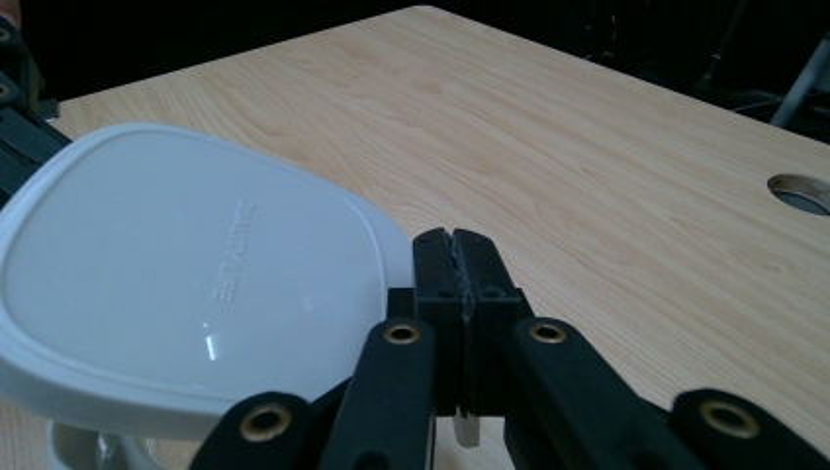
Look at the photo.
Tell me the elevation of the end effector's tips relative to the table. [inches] 4.7 inches
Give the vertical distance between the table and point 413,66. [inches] 0.0 inches
